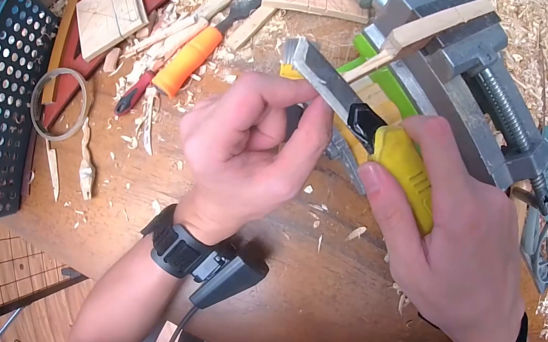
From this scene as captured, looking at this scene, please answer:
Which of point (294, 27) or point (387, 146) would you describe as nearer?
point (387, 146)

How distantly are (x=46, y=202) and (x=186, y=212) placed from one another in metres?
0.217

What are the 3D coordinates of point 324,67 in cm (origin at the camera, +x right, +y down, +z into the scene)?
(2.6, -5.5, 14.5)

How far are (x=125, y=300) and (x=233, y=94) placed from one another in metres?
0.188

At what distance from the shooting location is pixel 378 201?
0.457 ft

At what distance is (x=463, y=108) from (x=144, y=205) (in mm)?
283

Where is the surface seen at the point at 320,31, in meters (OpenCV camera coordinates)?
(0.046, -0.145, 0.275)

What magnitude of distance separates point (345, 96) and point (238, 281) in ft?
0.521

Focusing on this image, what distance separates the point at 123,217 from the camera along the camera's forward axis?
10.45 inches

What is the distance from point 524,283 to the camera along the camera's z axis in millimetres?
248

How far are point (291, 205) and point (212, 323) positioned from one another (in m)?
0.141

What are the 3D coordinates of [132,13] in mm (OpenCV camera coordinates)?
(-150, -173, 253)

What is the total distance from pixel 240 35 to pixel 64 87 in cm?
20.6

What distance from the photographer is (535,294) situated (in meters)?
0.245

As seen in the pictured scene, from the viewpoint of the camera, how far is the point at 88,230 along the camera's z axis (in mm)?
266

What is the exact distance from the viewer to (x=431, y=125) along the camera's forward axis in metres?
0.120

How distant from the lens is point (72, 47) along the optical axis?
0.264 metres

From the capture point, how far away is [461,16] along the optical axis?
0.141m

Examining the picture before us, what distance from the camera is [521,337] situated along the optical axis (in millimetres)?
126
